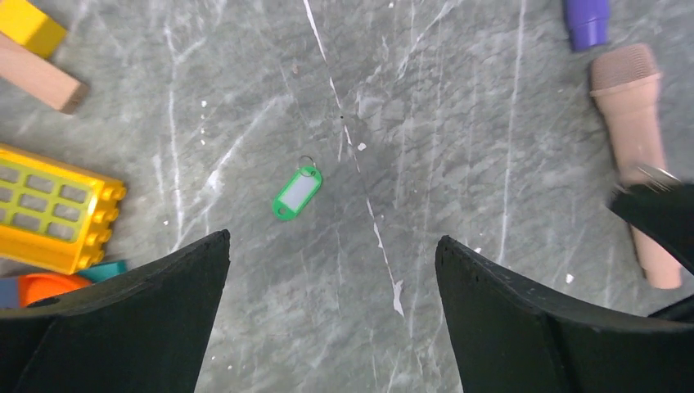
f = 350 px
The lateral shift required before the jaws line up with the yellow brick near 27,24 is 19.7 cm left.
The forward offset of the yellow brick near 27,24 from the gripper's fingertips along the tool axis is 14.3 cm.
